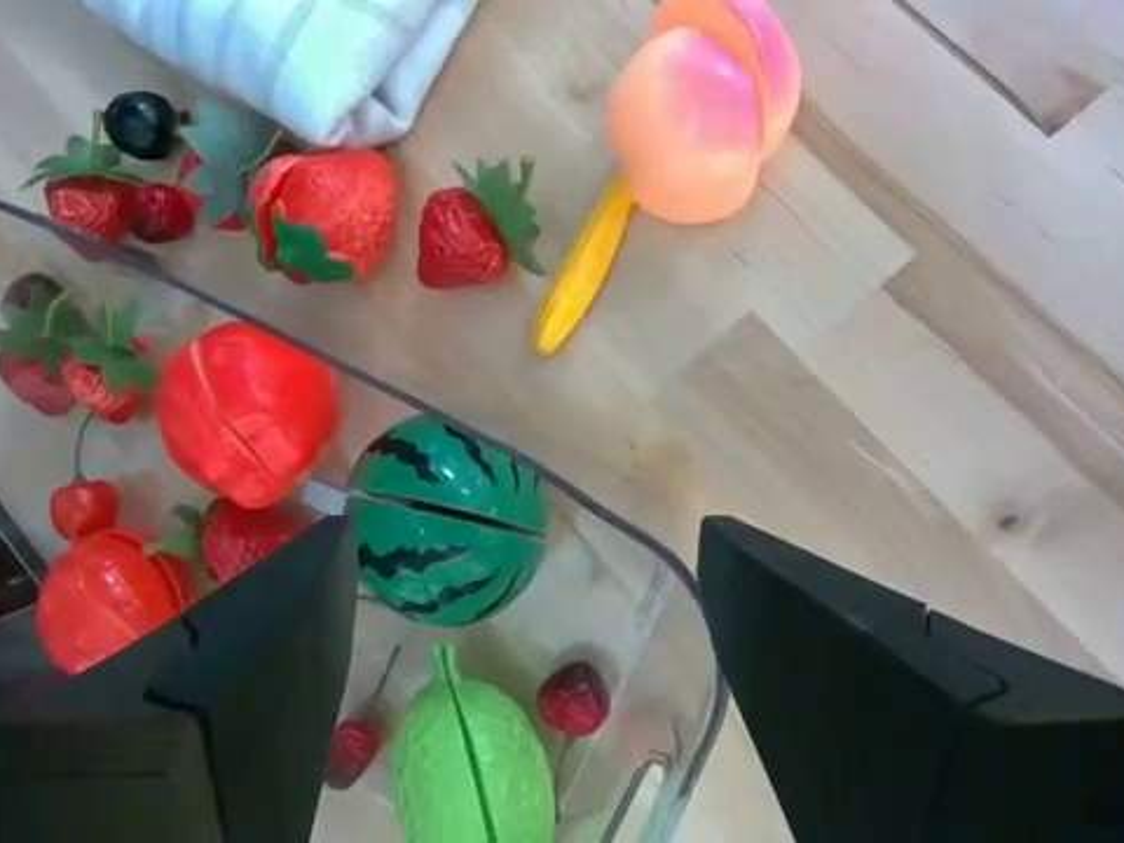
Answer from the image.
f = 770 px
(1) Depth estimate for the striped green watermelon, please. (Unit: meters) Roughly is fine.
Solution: 0.20 metres
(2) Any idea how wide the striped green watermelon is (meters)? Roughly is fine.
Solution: 0.06 metres
